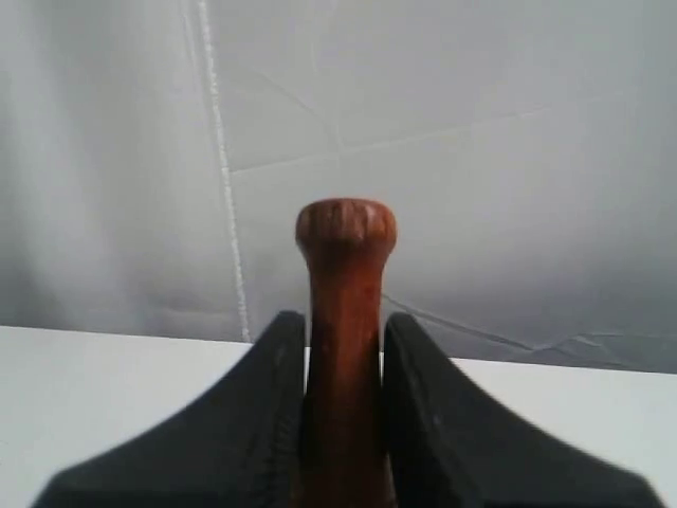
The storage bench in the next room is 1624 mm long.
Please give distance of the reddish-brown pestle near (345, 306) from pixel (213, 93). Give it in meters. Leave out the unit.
0.410
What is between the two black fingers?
The reddish-brown pestle-like object is between the two black fingers.
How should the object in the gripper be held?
Firmly, around its narrow shaft
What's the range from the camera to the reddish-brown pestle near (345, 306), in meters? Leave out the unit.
0.111
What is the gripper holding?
A reddish-brown pestle-like object
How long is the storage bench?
The storage bench is 1624 mm long.
